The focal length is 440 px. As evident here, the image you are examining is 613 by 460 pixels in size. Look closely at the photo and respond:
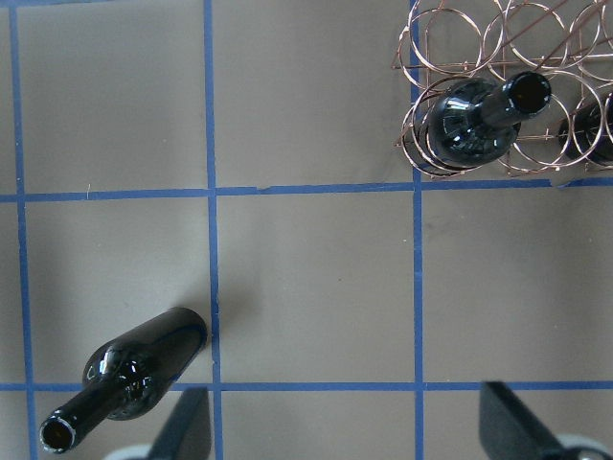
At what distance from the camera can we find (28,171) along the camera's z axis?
542 mm

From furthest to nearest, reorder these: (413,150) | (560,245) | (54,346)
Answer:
(54,346) > (560,245) > (413,150)

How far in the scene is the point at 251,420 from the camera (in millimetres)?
542

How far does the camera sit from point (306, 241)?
0.529 meters

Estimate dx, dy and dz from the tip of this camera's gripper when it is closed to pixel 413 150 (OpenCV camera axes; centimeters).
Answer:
(9.9, -14.3, 32.3)

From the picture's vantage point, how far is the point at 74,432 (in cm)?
29.3

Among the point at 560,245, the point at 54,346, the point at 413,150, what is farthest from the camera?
the point at 54,346

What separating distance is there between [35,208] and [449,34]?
0.539 meters

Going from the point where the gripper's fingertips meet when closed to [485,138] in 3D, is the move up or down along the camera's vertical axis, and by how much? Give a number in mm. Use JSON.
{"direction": "up", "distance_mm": 130}

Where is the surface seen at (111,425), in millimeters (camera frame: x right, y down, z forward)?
(-252, 248, 552)

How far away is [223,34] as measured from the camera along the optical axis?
0.523 metres

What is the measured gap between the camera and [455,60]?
1.681ft

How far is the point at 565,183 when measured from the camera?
20.11 inches

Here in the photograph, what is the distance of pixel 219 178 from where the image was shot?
0.531 metres

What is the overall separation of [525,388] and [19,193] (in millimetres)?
657

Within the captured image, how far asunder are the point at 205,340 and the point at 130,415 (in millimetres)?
165

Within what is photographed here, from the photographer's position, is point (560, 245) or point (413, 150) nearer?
point (413, 150)

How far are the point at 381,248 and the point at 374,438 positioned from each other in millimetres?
230

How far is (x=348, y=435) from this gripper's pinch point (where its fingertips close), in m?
0.424

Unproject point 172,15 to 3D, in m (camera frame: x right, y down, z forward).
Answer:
(-0.166, -0.251, 0.525)

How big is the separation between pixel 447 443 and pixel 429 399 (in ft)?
0.191

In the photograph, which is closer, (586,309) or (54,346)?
(586,309)

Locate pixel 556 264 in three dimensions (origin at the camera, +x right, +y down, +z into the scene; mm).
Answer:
(284, 43, 515)

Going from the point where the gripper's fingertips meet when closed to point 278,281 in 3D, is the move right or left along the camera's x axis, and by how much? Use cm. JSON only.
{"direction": "left", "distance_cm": 5.2}

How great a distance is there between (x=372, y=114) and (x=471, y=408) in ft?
1.210

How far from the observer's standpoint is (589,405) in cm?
52.0
